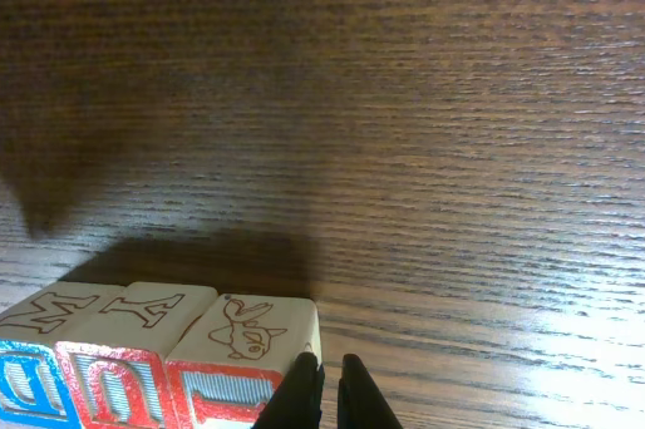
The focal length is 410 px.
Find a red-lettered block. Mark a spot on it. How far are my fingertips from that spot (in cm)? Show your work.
Where the fingertips would meet: pixel (325, 373), depth ≈ 9.5 cm
Red-lettered block: pixel (231, 359), depth ≈ 9.2 cm
Ahead = object depth - fingertip depth = 9.2 - 9.5 = -0.3 cm
Right of the fingertips ≈ -2.1 cm
Down from the fingertips ≈ -0.4 cm
Total distance = sqrt(ahead^2 + right^2 + down^2) = sqrt((-0.3)^2 + (-2.1)^2 + (-0.4)^2) = 2.2 cm
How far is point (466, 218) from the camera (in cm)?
9.8
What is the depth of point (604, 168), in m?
0.088
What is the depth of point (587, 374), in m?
0.105
